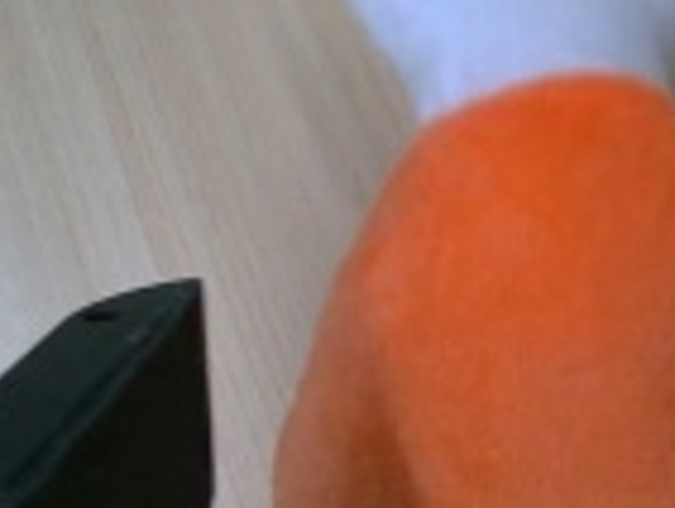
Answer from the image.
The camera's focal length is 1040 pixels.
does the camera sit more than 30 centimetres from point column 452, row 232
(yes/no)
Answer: No.
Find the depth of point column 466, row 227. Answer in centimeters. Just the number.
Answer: 12.6
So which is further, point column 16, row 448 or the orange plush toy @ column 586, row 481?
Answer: orange plush toy @ column 586, row 481
